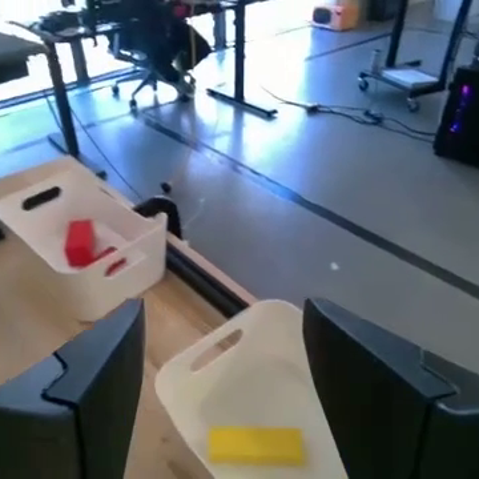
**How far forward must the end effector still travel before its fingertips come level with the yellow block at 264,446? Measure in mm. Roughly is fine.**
165

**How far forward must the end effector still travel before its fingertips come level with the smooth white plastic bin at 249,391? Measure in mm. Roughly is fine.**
227

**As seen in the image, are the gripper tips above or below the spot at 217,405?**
above

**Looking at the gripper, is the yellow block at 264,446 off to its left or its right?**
right

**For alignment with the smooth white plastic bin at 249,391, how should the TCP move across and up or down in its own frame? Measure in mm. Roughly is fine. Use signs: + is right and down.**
[45, 214]

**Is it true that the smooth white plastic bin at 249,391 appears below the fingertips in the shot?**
yes

